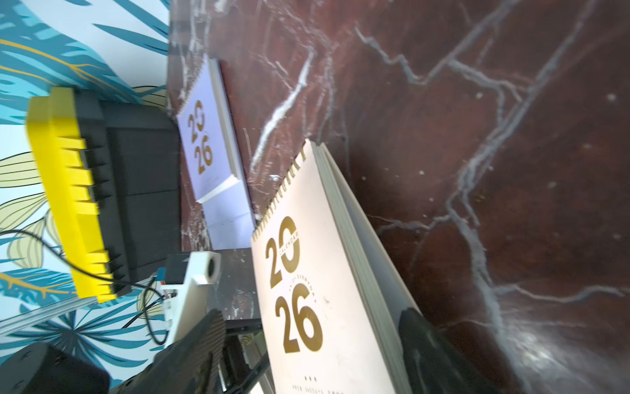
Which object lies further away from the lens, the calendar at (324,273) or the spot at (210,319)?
That's the calendar at (324,273).
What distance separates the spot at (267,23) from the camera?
I'd say 189 mm.
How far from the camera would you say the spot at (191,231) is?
Roughly 452 mm from the viewpoint.
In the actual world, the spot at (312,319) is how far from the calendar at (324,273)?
I'd say 34 mm.
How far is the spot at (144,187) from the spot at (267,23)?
Estimated: 370 mm.
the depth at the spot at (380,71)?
Close to 125 mm.
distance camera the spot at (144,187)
Somewhere near 409 mm.
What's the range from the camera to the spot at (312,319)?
I'd estimate 135 mm.
